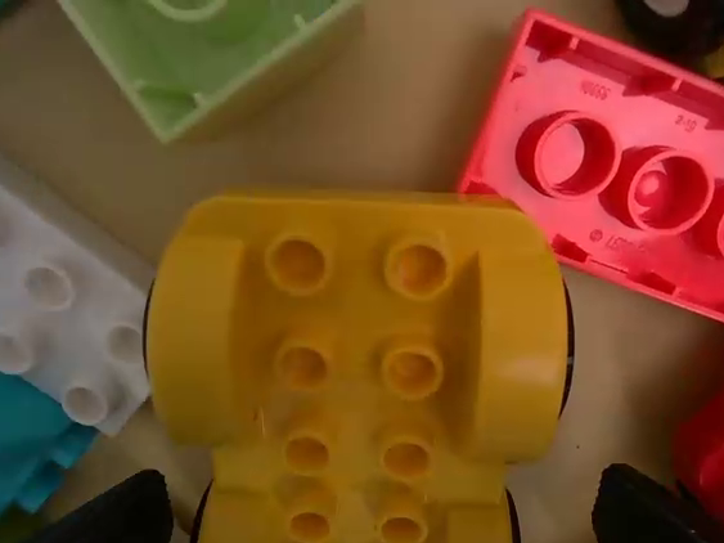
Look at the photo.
How far am I from the red brick near column 653, row 174, measured at the fingertips, in centimetres? About 7.4 cm
My fingers vs the green brick near column 205, row 58: how far apart, left to right, in centimetres? Left 2.6 cm
sideways move needed to align with the white brick near column 49, row 277, in centimetres? Left 6.0 cm
how far till the fingertips are even with the white brick near column 49, row 277
In centimetres, please. About 1.3 cm
How far forward until the jaws are level with the green brick near column 205, row 58, in centimetres? About 1.2 cm
What's the image-vertical offset of the white brick near column 49, row 277 from the gripper's line in the wrist camera, in centimetres? Up 3.9 cm
